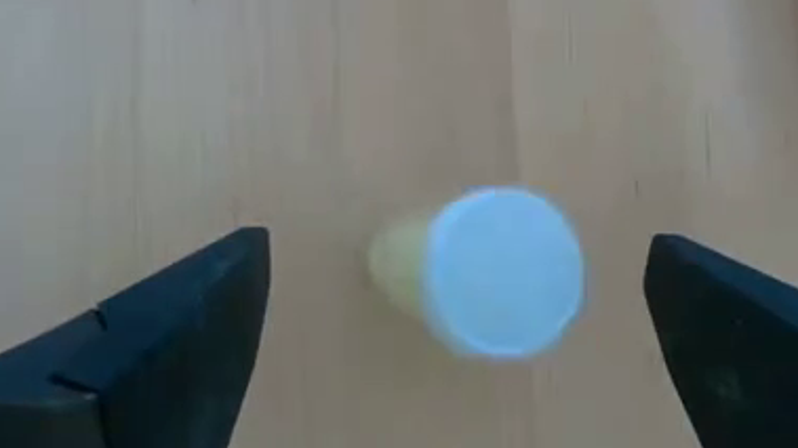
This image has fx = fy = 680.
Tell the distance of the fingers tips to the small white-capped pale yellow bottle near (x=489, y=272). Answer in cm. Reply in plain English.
The small white-capped pale yellow bottle near (x=489, y=272) sits 0.5cm from the gripper's fingertips.
